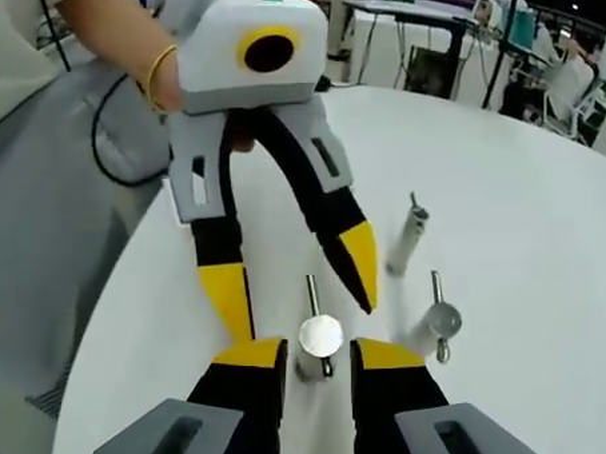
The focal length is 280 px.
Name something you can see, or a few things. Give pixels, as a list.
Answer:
- cotter pin (310,295)

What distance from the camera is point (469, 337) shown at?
0.563 ft

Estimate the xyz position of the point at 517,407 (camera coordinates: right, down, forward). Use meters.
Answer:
(0.152, 0.133, 0.127)

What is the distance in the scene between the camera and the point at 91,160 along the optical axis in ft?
0.752

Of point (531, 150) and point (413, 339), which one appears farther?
point (531, 150)

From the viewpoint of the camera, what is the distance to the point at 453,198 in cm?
27.3

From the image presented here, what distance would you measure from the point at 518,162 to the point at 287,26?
0.419 meters

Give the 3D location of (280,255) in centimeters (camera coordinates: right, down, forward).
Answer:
(-1.7, 2.3, 22.1)

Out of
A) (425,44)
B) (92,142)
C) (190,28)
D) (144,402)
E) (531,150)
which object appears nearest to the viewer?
(190,28)

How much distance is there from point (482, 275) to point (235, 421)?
227mm

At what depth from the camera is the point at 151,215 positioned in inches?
9.70

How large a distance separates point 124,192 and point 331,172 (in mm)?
243

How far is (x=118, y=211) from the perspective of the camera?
10.43 inches

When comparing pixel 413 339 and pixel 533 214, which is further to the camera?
pixel 533 214

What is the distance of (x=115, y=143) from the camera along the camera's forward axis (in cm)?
25.0

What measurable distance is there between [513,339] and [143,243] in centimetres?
32.0

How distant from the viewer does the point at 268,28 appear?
94mm

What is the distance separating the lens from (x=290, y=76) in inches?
4.96
